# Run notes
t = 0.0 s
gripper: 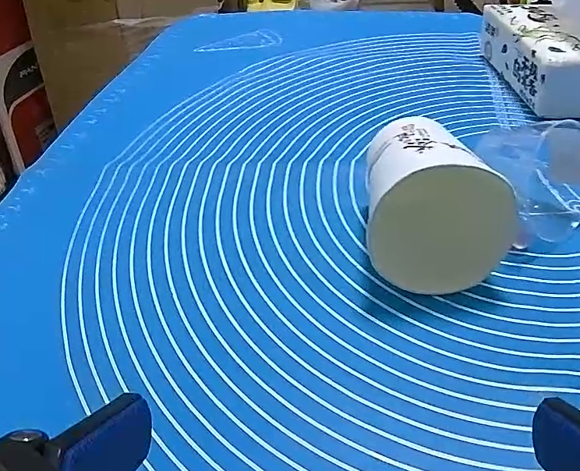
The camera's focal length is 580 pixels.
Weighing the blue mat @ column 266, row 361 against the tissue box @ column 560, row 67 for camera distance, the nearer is the blue mat.
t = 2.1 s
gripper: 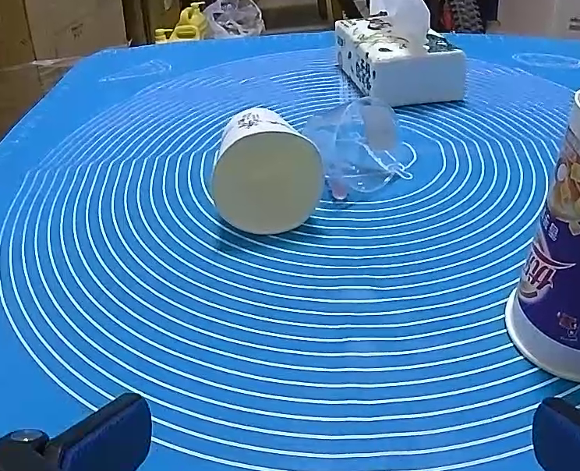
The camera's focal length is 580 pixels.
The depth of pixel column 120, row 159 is 46.8 centimetres.
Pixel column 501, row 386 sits 25.0 centimetres from the camera.
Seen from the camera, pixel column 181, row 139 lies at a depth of 48.7 centimetres.
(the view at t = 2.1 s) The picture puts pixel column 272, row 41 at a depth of 69.7 centimetres.
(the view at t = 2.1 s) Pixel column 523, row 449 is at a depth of 22.1 centimetres.
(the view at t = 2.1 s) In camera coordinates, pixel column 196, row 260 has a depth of 34.7 centimetres.
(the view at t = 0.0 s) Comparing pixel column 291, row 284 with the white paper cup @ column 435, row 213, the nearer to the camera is the white paper cup @ column 435, row 213.
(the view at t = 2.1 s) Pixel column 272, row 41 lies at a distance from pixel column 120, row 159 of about 31.2 centimetres.
